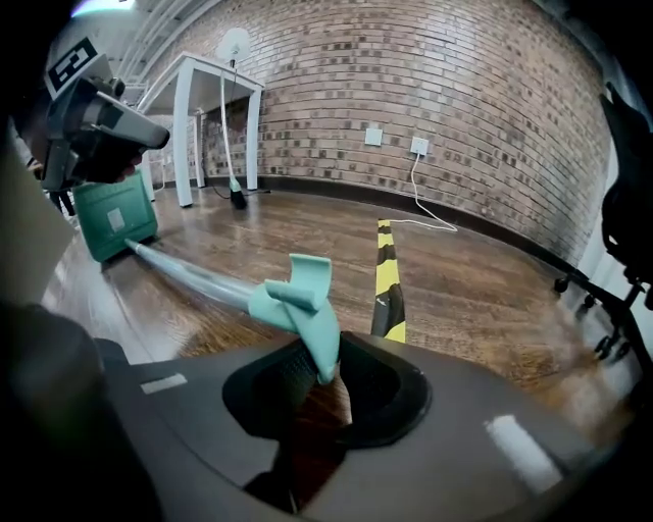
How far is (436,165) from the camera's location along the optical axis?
67.2cm

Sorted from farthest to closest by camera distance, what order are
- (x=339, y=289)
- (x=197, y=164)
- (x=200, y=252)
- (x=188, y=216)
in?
(x=197, y=164) → (x=188, y=216) → (x=200, y=252) → (x=339, y=289)

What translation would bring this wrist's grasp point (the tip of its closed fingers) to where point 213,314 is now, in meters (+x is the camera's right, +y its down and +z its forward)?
(-0.146, 0.023, 0.065)

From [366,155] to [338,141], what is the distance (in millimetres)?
187

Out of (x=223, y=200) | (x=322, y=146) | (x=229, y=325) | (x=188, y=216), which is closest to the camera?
(x=229, y=325)

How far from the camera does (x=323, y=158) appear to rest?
842 mm

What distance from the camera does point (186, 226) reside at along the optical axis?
0.392 m

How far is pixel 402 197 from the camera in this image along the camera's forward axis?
809 mm

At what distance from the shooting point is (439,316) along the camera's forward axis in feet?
0.645

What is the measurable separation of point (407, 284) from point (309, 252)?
0.202 metres

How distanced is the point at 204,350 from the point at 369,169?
3.208ft

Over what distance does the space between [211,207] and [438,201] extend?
1177 millimetres

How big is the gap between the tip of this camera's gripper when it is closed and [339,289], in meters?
0.132

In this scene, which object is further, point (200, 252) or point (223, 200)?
point (223, 200)

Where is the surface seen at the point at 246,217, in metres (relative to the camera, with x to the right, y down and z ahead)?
(-0.280, -0.136, 0.484)

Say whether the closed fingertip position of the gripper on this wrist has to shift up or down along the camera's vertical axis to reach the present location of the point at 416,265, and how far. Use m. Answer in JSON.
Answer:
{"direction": "up", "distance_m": 0.034}

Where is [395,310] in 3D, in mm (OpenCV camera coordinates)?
(95, 76, 203)

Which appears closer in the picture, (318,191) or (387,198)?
(387,198)

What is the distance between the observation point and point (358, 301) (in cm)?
21.7

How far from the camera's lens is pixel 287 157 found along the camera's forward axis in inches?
35.24

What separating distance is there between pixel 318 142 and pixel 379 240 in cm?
77.4

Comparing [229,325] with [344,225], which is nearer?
[229,325]

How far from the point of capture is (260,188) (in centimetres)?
104.9

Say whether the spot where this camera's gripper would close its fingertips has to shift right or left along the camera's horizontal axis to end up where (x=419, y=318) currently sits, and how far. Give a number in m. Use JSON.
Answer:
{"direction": "right", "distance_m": 0.138}

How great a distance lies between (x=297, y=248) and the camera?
334 millimetres

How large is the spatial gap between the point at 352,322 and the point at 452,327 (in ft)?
0.499

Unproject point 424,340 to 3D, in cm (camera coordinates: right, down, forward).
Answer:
(12.3, 10.5, 16.4)
